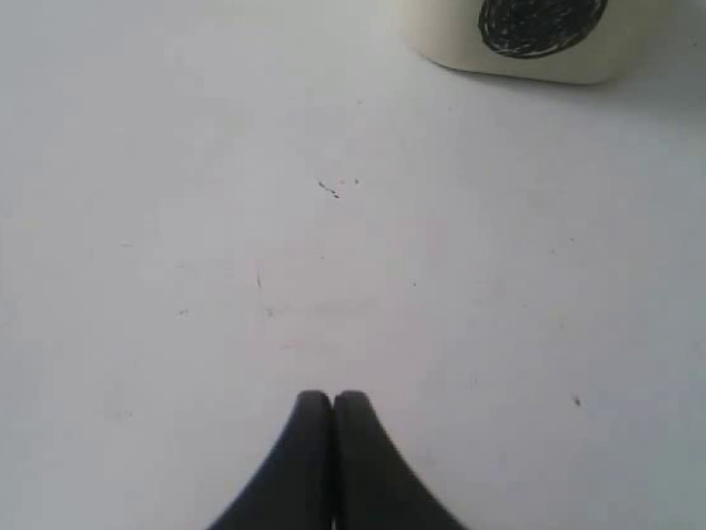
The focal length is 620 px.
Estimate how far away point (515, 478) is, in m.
0.232
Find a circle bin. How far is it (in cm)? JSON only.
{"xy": [540, 34], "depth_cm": 36.0}
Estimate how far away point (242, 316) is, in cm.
26.3
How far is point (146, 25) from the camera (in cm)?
38.9
